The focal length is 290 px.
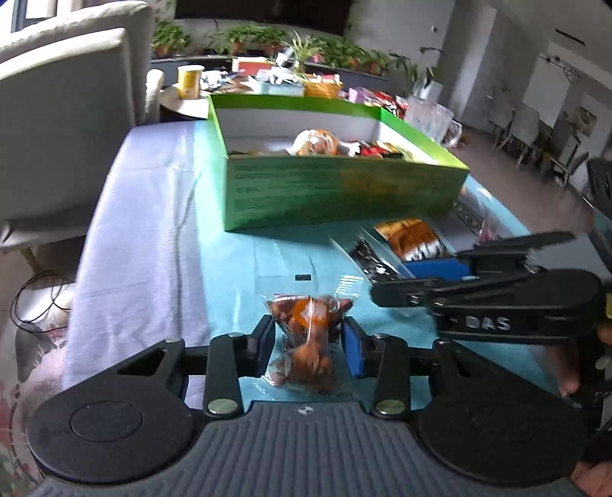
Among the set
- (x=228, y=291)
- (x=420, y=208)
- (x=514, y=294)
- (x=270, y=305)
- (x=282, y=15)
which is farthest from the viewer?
(x=282, y=15)

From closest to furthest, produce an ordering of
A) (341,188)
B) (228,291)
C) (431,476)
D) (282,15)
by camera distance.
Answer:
(431,476)
(228,291)
(341,188)
(282,15)

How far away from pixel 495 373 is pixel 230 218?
8.31 inches

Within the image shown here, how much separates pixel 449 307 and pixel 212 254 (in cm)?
16.9

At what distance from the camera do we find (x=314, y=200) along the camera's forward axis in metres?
0.247

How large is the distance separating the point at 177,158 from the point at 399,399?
346 millimetres

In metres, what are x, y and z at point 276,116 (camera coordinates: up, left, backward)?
(0.200, 0.041, -0.377)

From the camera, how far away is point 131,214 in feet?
0.747

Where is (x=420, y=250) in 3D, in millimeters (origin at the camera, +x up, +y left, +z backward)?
(5, -102, -239)

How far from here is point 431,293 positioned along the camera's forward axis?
0.452 feet

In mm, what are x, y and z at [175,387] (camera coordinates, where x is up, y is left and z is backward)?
(-38, 38, -71)

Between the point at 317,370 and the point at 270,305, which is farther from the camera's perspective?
the point at 270,305

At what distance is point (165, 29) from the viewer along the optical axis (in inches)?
58.76

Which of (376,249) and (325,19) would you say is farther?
(325,19)

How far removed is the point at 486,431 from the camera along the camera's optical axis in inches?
1.75

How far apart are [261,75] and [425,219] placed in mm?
922

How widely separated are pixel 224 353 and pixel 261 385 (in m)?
0.070

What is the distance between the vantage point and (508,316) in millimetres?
100

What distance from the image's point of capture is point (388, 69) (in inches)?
99.20

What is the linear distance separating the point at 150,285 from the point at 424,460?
0.630 ft

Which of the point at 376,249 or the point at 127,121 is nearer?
the point at 376,249

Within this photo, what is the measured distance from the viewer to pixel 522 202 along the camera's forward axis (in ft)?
6.871

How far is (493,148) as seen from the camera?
3.381 meters
